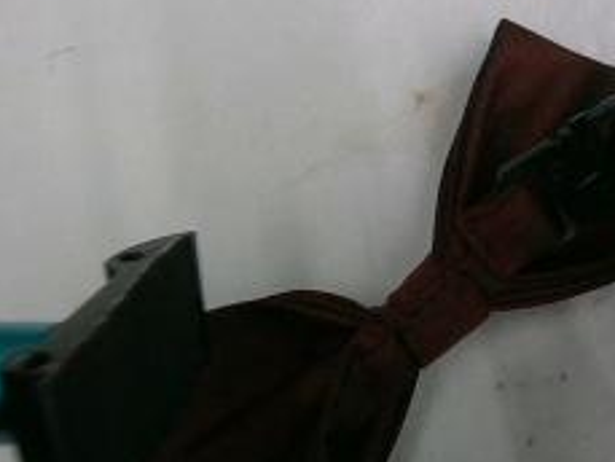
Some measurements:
In this photo, does the point at <291, 6> lie less than 6 cm from the point the shot was taken from? Reply YES or NO.
Answer: NO.
Find the depth of the point at <498, 460>. [cm] Leave out the unit.
Answer: 10.8
In terms of depth, which comes first from the camera: the point at <334, 374> or the point at <224, 146>?
Answer: point at <334, 374>
Say the depth of the point at <25, 218>. [cm] Leave out the unit.
Answer: 14.0
depth from camera for the point at <519, 447>
[cm] Leave out the unit.
Answer: 10.7
